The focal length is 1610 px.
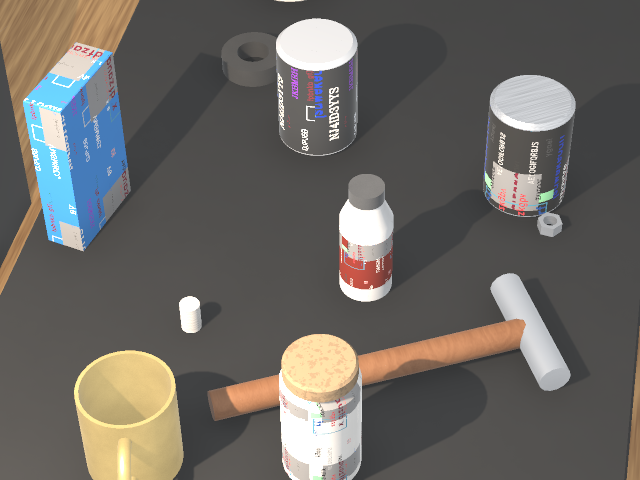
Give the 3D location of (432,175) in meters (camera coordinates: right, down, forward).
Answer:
(0.104, -0.060, 1.482)

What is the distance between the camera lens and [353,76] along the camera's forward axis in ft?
4.780

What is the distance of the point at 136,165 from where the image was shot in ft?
4.911

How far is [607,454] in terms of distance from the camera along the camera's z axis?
1.251 m

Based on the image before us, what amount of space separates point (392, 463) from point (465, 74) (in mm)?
485

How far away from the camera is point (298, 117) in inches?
57.87

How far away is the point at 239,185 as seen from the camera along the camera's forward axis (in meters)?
1.476

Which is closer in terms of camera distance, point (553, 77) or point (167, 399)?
point (167, 399)

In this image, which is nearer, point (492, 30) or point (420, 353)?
point (420, 353)

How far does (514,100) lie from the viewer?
4.546 ft

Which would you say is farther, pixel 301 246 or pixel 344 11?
pixel 344 11

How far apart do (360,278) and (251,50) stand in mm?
352

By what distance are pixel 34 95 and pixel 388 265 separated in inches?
12.83

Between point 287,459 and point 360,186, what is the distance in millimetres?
234

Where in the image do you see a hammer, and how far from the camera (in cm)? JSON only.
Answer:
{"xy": [432, 354], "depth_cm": 129.7}

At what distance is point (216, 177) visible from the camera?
1.484 metres

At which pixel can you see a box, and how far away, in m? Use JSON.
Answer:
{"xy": [78, 145], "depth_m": 1.350}

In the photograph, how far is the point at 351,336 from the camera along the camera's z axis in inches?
52.84

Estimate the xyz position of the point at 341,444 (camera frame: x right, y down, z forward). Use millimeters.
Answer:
(16, 152, 1190)
